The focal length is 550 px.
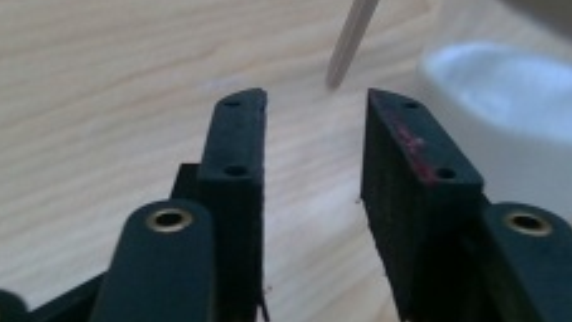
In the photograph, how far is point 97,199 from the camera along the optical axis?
0.172 m

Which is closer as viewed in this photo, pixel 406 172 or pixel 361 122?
pixel 406 172

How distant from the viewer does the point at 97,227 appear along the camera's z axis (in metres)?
0.165

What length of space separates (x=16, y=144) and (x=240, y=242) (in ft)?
0.434

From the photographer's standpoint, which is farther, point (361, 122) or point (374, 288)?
point (361, 122)

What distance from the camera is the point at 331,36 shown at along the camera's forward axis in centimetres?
25.6

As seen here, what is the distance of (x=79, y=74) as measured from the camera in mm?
207

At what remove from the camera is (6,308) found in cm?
6.0

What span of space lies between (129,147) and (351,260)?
0.083 meters

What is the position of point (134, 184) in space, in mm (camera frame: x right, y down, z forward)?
(-50, 8, 178)

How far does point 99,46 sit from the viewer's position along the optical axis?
0.220 metres

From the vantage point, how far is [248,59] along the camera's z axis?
0.232 meters

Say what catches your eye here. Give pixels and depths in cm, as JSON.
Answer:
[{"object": "jar", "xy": [545, 94], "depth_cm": 15.8}]

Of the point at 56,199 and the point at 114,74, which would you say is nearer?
the point at 56,199

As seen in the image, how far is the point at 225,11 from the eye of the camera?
253mm

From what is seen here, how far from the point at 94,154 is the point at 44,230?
1.26 inches

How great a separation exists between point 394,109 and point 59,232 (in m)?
0.112

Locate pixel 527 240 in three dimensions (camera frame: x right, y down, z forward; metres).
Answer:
(0.029, 0.010, 0.069)
